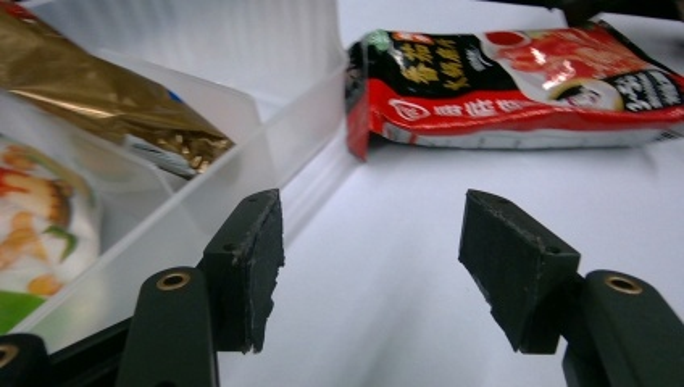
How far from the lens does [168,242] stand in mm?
142

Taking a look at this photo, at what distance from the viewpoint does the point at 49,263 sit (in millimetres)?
122

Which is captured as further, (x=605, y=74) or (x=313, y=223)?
(x=605, y=74)

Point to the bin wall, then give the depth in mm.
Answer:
[244,153], 160 mm

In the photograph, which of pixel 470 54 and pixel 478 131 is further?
pixel 470 54

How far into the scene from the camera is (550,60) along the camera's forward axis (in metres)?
0.242

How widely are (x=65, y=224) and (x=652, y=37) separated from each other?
473 mm

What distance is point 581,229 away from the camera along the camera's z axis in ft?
0.605

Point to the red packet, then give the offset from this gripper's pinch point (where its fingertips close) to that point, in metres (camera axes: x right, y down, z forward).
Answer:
[518, 89], offset (0.110, -0.078, 0.122)

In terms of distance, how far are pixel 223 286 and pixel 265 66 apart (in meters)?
0.230

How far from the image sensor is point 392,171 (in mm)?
219

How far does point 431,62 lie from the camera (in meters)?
0.269

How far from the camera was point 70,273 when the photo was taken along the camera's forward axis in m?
0.126

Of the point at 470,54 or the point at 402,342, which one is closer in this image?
the point at 402,342

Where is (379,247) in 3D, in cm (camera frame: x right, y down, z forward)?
(1.9, 2.8, 18.1)

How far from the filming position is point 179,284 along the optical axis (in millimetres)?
65

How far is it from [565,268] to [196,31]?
0.280m

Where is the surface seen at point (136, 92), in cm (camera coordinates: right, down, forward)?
(-8.5, -4.2, 14.4)

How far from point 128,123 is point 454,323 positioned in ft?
0.520
